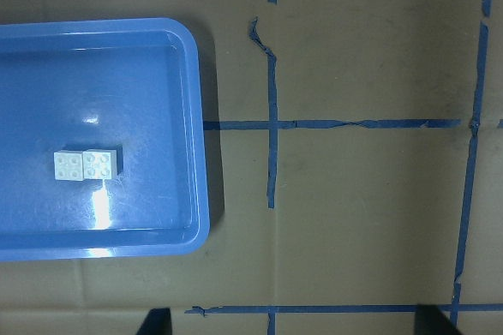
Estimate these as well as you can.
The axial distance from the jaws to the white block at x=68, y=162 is 30.1 centimeters.
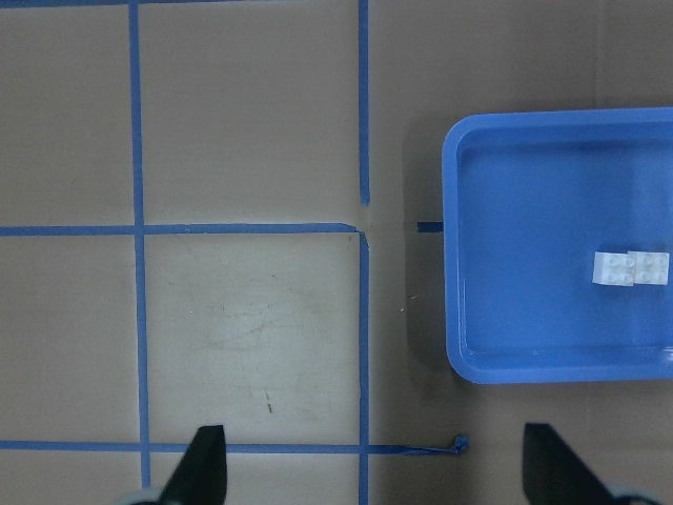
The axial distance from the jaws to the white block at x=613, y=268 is 33.3 centimeters.
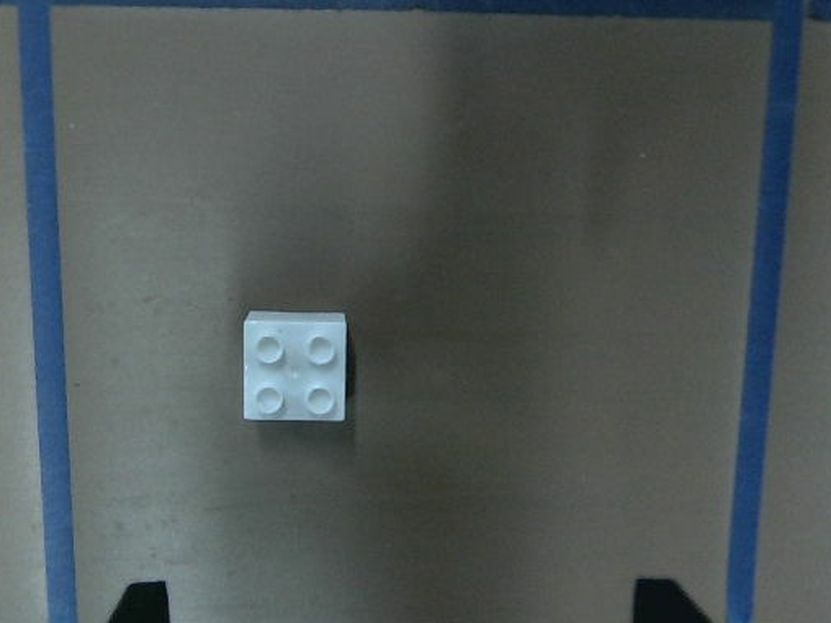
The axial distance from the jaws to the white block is 7.8 centimeters.
